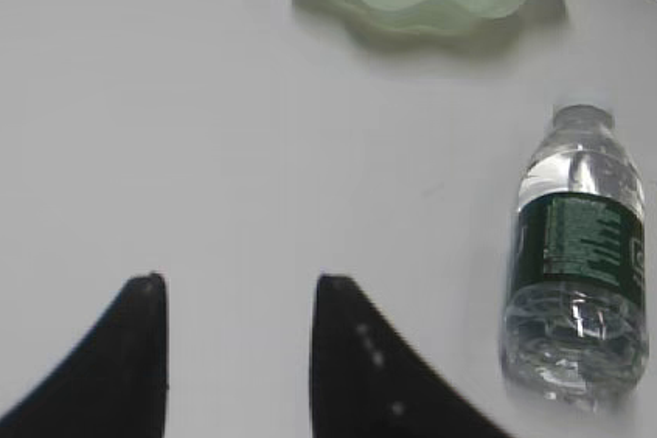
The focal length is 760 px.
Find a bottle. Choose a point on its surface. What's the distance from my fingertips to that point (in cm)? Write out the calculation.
Where the fingertips would meet: pixel (238, 350), depth ~ 12.0 cm
Bottle: pixel (581, 257), depth ~ 34.9 cm
Ahead = object depth - fingertip depth = 34.9 - 12.0 = 22.9 cm
Right of the fingertips ~ 16.1 cm
Down from the fingertips ~ 2.4 cm
Total distance = sqrt(ahead**2 + right**2 + down**2) = sqrt(22.9**2 + 16.1**2 + 2.4**2) = 28.1 cm
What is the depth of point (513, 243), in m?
0.387
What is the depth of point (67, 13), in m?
0.567
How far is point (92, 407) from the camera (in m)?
0.080
